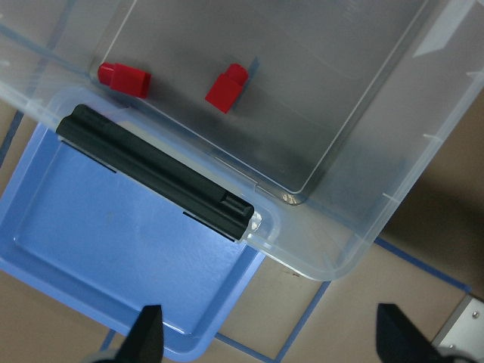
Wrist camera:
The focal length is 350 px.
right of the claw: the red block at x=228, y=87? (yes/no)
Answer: No
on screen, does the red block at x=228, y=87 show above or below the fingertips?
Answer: In the picture, the red block at x=228, y=87 is above the fingertips.
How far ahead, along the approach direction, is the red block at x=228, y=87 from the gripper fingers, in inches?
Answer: Estimated 10.6 inches.
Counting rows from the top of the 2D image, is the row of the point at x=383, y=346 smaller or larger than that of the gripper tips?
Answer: The row number is larger for the point at x=383, y=346.
